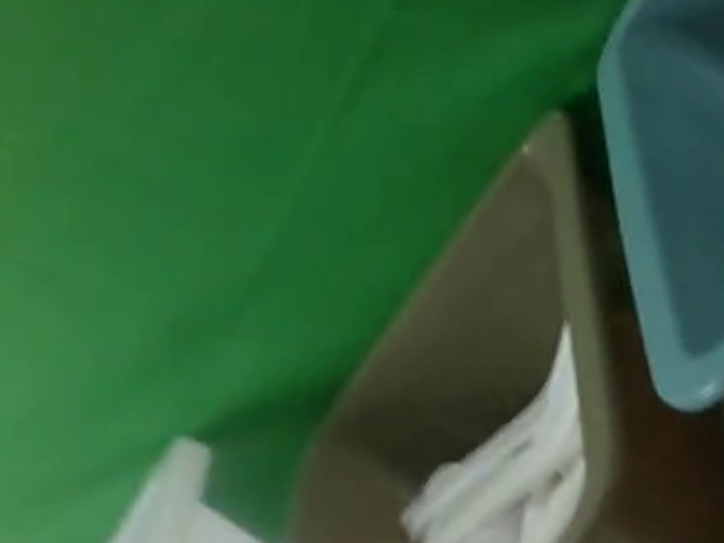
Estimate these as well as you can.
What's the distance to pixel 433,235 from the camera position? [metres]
Close to 0.702 m.

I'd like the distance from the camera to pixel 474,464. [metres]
Maybe 0.701 m.

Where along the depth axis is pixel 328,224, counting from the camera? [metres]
Maybe 0.703 m.

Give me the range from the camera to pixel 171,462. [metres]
0.741 m from the camera.

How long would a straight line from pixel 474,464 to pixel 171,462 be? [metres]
Just about 0.144 m.

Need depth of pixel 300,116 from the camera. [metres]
Estimated at 0.678 m.

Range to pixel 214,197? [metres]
About 0.700 m.

